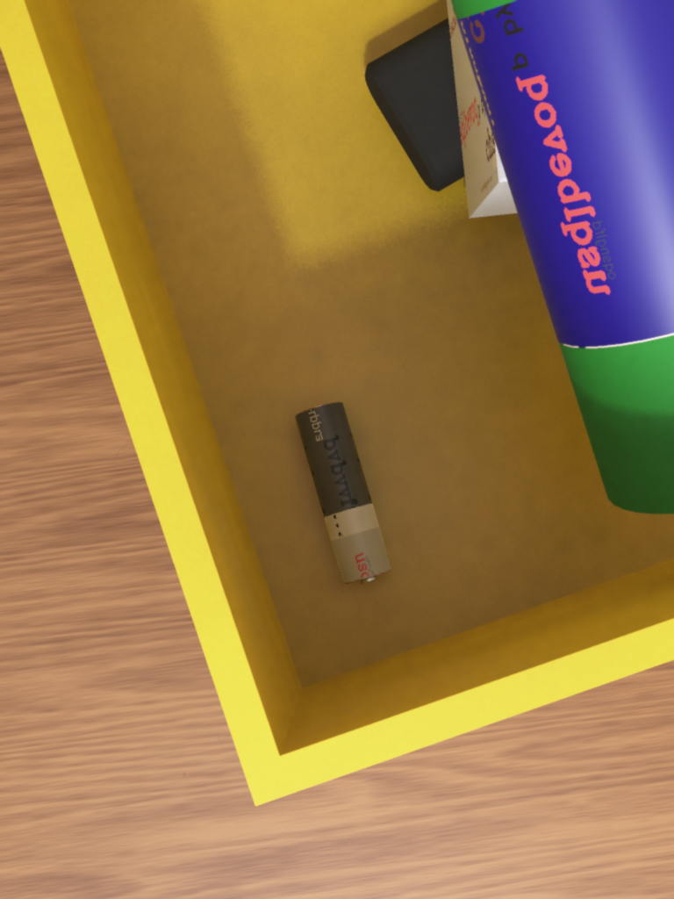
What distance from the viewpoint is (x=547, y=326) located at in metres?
0.448

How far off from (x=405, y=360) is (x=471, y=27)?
5.43 inches

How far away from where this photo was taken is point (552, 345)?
1.469 feet

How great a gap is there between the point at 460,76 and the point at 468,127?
16 millimetres

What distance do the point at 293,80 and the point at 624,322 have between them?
16.8cm

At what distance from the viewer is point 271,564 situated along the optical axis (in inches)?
17.43

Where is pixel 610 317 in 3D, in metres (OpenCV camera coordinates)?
(0.058, -0.028, 0.329)

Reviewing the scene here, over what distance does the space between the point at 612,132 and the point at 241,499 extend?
174mm

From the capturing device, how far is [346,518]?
0.430 meters

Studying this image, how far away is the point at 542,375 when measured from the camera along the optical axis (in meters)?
0.447

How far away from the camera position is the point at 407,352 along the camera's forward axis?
44.8cm

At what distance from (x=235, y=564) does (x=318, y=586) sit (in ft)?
0.364

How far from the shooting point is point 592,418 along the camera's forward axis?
0.348 m

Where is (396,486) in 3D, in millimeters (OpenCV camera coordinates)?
(17, 11, 444)

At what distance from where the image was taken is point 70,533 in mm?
447

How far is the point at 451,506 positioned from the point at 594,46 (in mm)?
168

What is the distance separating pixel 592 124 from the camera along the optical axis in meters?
0.313

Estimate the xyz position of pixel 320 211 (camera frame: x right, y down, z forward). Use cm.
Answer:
(-0.5, -7.0, 45.1)
